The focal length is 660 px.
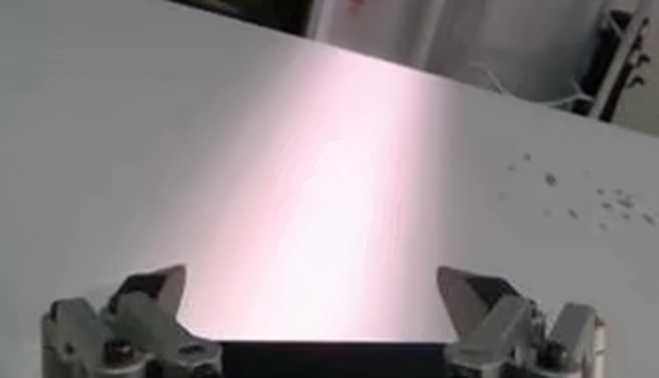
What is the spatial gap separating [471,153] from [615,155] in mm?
149

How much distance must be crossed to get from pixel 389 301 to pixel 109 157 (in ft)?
0.607

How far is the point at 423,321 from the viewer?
337 millimetres

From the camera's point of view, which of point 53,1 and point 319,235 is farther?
point 53,1

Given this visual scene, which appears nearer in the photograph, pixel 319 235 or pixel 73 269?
pixel 73 269

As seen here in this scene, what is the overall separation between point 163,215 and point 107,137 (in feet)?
0.274

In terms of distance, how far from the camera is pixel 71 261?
30.9 cm

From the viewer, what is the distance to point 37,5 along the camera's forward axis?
0.551 metres

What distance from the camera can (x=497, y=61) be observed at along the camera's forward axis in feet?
6.177

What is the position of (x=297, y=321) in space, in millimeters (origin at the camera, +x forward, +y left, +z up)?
(314, 16, -61)

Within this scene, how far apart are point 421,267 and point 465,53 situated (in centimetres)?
155.1

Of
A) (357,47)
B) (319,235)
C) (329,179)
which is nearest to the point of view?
(319,235)

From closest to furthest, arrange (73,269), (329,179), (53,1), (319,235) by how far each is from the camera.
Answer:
1. (73,269)
2. (319,235)
3. (329,179)
4. (53,1)

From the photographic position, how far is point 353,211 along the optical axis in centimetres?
40.4

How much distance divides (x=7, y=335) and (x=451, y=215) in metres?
0.267

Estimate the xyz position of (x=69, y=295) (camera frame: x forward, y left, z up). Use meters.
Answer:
(0.291, 0.117, -0.047)

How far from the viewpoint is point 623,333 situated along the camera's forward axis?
36.7cm

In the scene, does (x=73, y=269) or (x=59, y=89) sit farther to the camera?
(x=59, y=89)

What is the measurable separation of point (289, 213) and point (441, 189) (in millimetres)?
119

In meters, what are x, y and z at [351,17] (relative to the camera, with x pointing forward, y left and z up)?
(1.567, -0.052, 0.418)

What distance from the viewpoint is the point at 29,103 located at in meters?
0.416

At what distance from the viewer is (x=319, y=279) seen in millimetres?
343

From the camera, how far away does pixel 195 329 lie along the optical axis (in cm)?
29.5
